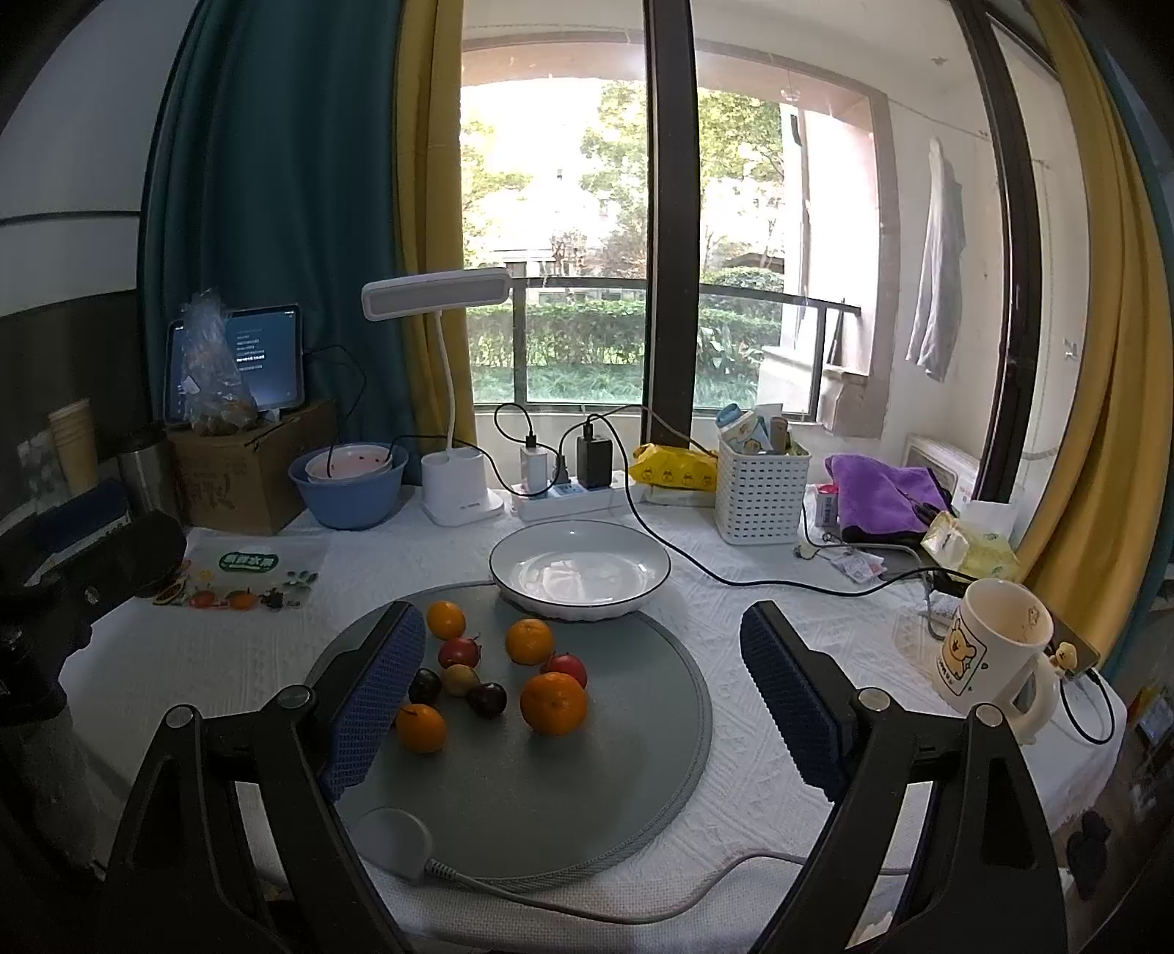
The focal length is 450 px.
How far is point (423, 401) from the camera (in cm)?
61.0
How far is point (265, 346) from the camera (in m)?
0.564
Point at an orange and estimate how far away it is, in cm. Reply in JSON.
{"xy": [552, 700], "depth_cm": 26.3}
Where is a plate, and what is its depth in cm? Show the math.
Pixel: (564, 568)
Edges: (490, 570), (669, 570)
Size in the image = 669 − 490 = 179 px
Real size ≈ 17.4 cm
Depth = focal length × real size ÷ size in the image = 450 × 17.4 ÷ 179 = 43.7 cm
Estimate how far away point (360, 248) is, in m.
0.516
